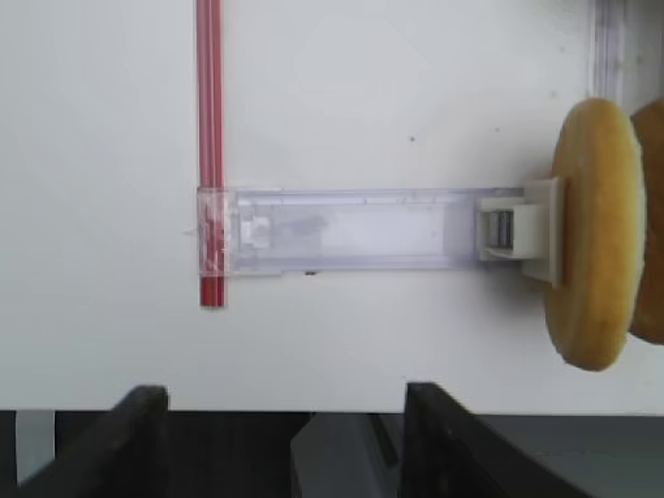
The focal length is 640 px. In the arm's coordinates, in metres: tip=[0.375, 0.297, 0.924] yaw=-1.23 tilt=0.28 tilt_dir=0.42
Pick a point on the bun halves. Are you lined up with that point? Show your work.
Bun halves: at (620, 235)
Spot straight below the gripper: (289, 311)
Gap right in the image ≈ 0.093 m
Gap up in the image ≈ 0.036 m
Image right, in the arm's axes = (cos(yaw), sin(yaw)) = (cos(-1.23), sin(-1.23)) = (0.334, -0.942)
Image up, in the arm's axes = (-sin(yaw), cos(yaw)) = (0.942, 0.334)
Move = gap right × image right + gap up × image up = 0.093 × (0.334, -0.942) + 0.036 × (0.942, 0.334) = (0.065, -0.076) m
New position = tip + move = (0.375, 0.297) + (0.065, -0.076) = (0.440, 0.221) m
Length of the move = √(0.065² + (-0.076)²) = 0.100 m
Lined up (within 0.02 m)? 0.100 ≥ 0.02, so no
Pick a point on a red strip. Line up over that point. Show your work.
Red strip: at (210, 145)
Spot straight below the gripper: (289, 311)
Gap right in the image ≈ -0.035 m
Gap up in the image ≈ 0.073 m
Image right, in the arm's axes = (cos(yaw), sin(yaw)) = (cos(-1.23), sin(-1.23)) = (0.334, -0.942)
Image up, in the arm's axes = (-sin(yaw), cos(yaw)) = (0.942, 0.334)
Move = gap right × image right + gap up × image up = -0.035 × (0.334, -0.942) + 0.073 × (0.942, 0.334) = (0.057, 0.057) m
New position = tip + move = (0.375, 0.297) + (0.057, 0.057) = (0.432, 0.354) m
Length of the move = √(0.057² + 0.057²) = 0.081 m
Already lined up (within 0.02 m)? 0.081 ≥ 0.02, so no
